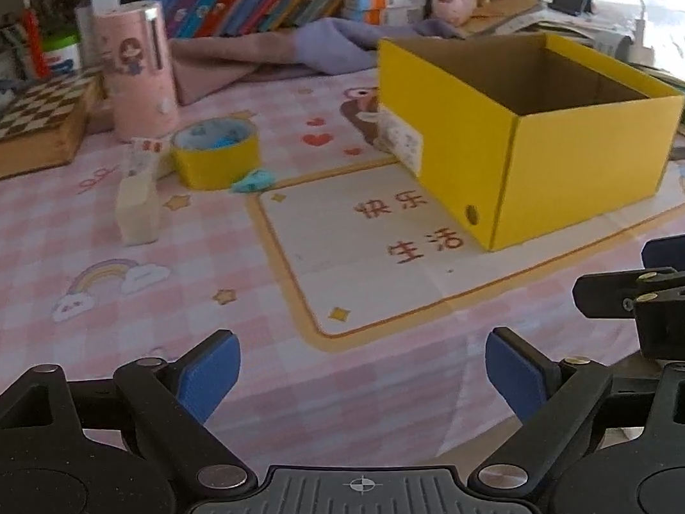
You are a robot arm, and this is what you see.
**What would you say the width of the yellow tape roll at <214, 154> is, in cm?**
8.7

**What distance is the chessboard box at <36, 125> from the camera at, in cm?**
48.2

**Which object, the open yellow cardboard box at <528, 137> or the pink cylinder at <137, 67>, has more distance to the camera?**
pink cylinder

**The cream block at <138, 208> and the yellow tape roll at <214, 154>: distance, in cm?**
9.8

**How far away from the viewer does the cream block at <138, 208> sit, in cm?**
36.5

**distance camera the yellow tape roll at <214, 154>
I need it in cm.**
43.4

